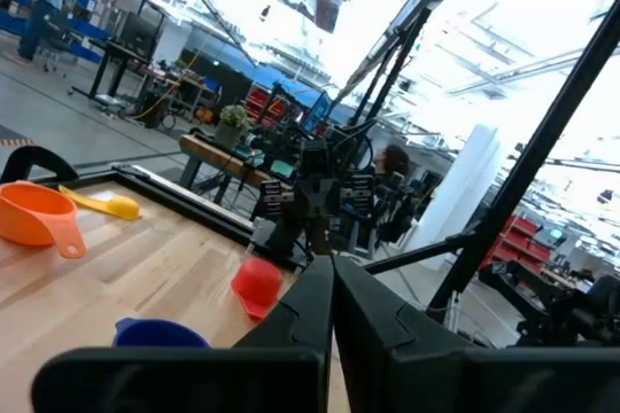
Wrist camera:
Vertical direction in the photo, the dark blue cup at pixel (149,332) to the orange plastic measuring cup at pixel (35,216): up.
Looking at the image, the orange handle is positioned relative to the dark blue cup at pixel (149,332) in this vertical direction: up.
To place the orange plastic measuring cup at pixel (35,216) at the dark blue cup at pixel (149,332), the robot would have to move it horizontally to the right in the image.
